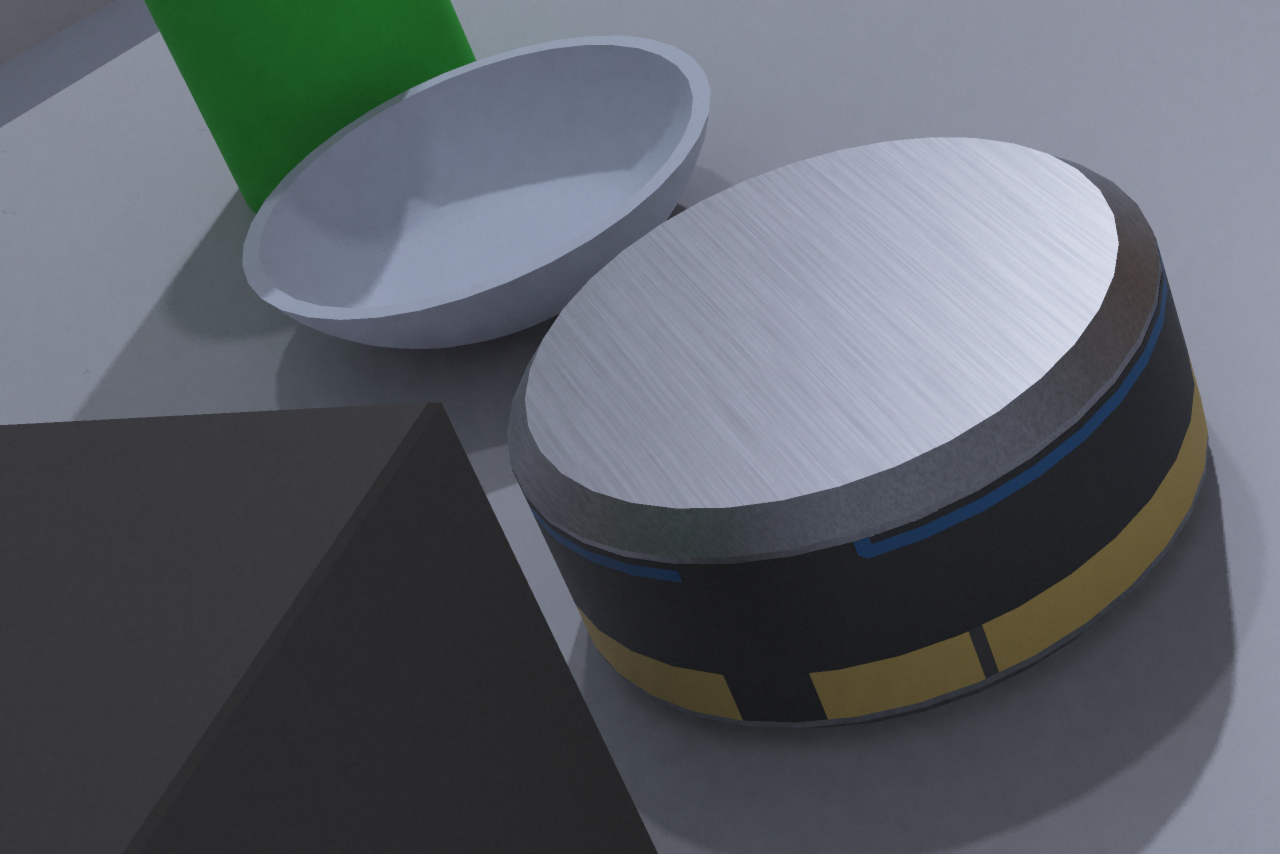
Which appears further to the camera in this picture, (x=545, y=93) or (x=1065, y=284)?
(x=545, y=93)

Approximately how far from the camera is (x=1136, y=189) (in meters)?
0.386

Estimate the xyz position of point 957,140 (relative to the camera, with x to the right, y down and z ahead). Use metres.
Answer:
(0.042, -0.038, 0.344)

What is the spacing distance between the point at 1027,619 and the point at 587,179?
0.164 meters

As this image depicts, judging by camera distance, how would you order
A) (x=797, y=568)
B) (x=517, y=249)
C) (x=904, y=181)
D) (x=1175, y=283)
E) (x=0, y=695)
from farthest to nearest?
(x=517, y=249) > (x=1175, y=283) > (x=904, y=181) > (x=797, y=568) > (x=0, y=695)

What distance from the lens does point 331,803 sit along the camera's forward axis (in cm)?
23.1

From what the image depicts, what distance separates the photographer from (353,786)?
0.234 meters

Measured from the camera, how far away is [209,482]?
25.1 cm

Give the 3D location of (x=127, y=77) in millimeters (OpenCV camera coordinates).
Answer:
(-112, -76, 563)

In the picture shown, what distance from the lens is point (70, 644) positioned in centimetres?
23.6

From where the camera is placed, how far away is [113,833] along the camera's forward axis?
21.1cm

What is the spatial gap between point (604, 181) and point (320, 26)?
59 millimetres

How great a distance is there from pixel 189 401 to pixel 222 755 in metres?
0.223

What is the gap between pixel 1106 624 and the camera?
1.018ft

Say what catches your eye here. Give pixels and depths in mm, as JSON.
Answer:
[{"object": "bowl", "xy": [482, 193], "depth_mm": 449}]

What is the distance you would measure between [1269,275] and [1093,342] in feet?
0.226

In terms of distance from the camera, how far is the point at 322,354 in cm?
43.2

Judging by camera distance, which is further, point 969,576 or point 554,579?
point 554,579
